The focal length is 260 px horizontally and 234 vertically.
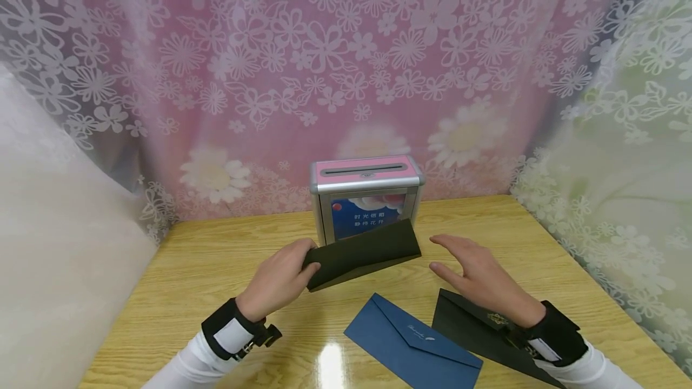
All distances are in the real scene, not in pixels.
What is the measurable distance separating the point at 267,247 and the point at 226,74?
434 millimetres

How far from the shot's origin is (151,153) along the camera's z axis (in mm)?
577

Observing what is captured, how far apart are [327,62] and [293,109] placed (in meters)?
0.117

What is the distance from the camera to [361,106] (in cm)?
54.0

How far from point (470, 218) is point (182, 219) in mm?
822

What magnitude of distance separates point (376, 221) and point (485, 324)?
30.5 cm

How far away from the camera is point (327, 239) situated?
1.731 feet

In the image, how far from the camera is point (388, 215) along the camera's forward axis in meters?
0.500

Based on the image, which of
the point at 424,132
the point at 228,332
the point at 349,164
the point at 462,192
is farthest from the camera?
the point at 462,192

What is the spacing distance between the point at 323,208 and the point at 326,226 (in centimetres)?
5.4

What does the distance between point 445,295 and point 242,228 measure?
0.542 meters

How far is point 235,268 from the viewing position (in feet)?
2.016

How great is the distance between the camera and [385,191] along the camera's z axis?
1.472ft

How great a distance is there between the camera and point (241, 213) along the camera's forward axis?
2.438 ft

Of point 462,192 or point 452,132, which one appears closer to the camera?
point 452,132

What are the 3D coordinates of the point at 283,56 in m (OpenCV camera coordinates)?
(-0.102, -0.271, 0.462)

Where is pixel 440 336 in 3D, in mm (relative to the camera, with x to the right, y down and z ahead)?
(184, 290, 481)

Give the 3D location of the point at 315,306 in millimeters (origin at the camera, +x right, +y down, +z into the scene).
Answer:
(-53, 258, 542)

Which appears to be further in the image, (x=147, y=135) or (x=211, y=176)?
(x=211, y=176)

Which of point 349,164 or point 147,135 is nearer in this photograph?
point 349,164

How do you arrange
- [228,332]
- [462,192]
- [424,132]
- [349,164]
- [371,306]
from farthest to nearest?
[462,192] > [424,132] > [371,306] > [349,164] > [228,332]

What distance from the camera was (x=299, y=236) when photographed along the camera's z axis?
0.707 metres

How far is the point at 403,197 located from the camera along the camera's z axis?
18.31 inches
